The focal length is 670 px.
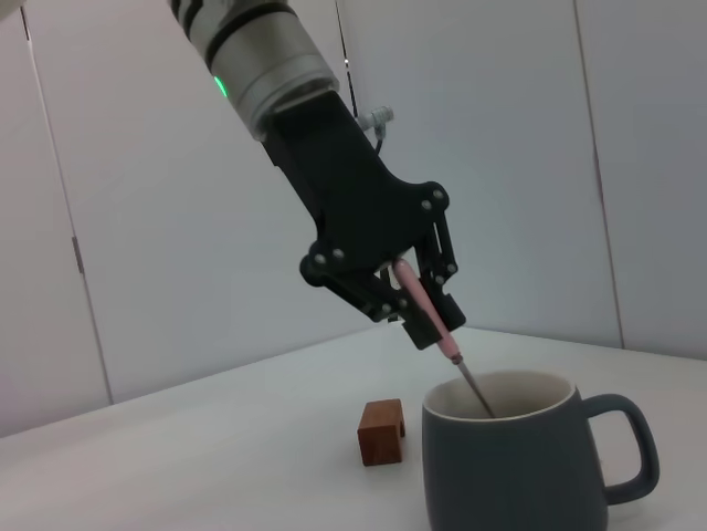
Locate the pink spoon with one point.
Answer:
[415,288]

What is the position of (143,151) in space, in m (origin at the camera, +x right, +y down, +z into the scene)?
(-0.283, -0.150, 0.873)

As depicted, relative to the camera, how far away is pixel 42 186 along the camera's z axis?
32.39 inches

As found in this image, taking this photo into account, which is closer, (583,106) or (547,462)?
(547,462)

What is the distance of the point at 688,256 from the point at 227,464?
1.504 feet

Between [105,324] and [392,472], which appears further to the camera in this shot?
[105,324]

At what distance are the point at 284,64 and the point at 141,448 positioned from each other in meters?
0.446

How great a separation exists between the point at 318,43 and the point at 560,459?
811mm

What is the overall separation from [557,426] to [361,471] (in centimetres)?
22.1

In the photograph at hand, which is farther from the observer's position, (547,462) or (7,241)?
(7,241)

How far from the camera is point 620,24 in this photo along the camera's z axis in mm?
636

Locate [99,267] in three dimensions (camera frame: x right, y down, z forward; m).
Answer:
(-0.331, 0.001, 0.855)

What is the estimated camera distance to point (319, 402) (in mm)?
697

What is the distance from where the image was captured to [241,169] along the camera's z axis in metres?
0.933

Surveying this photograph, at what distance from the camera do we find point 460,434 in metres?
0.327

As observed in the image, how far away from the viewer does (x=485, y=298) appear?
883mm

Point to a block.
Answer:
[381, 429]

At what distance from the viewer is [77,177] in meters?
0.840

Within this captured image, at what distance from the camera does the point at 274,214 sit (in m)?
0.957
